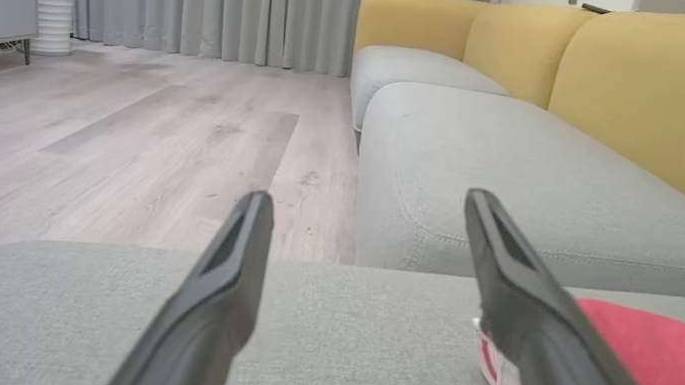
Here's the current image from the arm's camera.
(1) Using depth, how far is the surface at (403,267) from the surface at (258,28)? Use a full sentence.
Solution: The actual distance between the surface at (403,267) and the surface at (258,28) is close to 3232 millimeters.
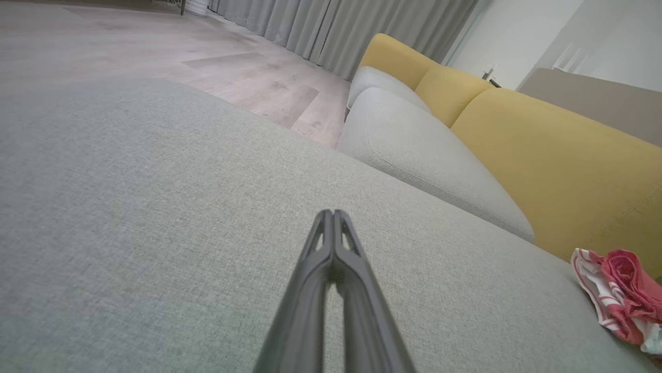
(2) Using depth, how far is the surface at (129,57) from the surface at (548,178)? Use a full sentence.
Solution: The actual distance between the surface at (129,57) and the surface at (548,178) is close to 1804 millimeters.
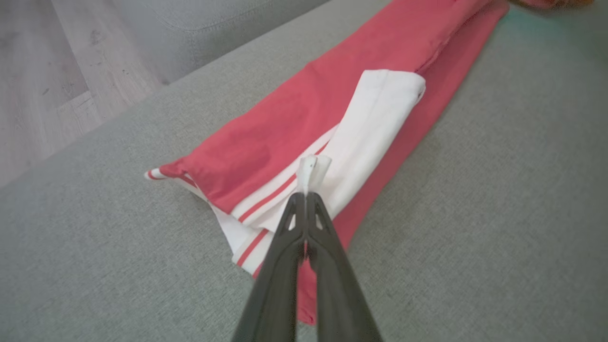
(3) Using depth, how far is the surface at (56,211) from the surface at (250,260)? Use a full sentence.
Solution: The actual distance between the surface at (56,211) and the surface at (250,260) is close to 194 millimeters.
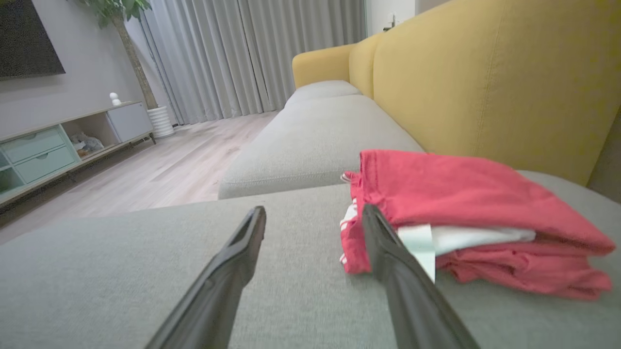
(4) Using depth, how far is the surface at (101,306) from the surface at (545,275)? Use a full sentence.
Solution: The actual distance between the surface at (101,306) and the surface at (545,275) is close to 399 millimeters.
